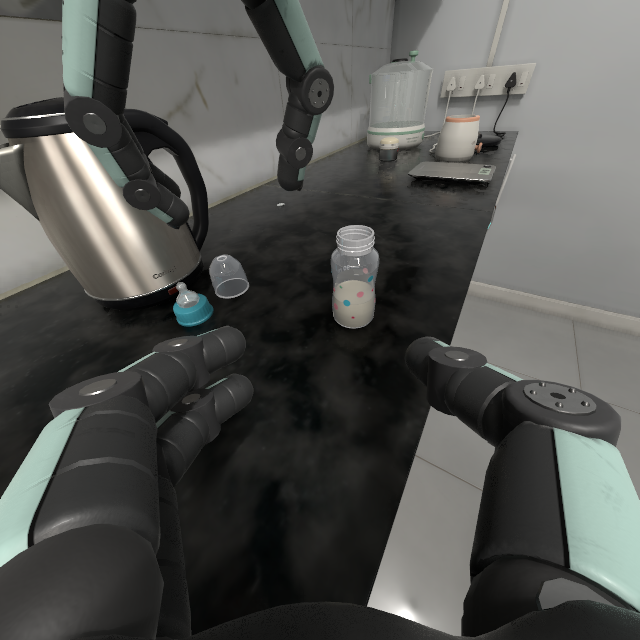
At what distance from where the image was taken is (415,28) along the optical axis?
1.102 metres

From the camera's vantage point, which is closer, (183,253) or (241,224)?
(183,253)

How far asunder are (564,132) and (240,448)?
1.620 m

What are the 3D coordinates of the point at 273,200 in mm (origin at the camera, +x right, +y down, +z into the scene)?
(-118, -304, 661)

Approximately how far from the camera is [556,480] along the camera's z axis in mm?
54

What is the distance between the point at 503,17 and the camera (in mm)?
962

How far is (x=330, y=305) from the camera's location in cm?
33.7

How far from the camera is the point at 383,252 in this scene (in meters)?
0.430

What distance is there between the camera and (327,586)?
5.90 inches

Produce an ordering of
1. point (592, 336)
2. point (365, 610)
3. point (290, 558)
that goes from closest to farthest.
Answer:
point (365, 610) < point (290, 558) < point (592, 336)

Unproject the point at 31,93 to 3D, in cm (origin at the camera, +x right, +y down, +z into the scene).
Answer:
(-40.7, -32.0, 36.6)

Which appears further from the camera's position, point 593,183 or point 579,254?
point 579,254

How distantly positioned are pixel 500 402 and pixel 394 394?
0.504 feet

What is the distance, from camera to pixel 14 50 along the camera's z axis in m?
0.344

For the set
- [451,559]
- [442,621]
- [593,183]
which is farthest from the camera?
[593,183]

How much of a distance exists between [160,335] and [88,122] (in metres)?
0.230

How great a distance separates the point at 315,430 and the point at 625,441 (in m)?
1.435

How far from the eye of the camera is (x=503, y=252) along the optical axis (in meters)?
1.440

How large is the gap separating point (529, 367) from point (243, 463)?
149.7 centimetres

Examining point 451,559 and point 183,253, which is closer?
point 183,253

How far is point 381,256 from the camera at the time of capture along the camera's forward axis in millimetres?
420

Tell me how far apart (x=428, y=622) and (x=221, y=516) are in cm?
91.5

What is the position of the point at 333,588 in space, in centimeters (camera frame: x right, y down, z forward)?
(0.8, 15.4, 14.9)
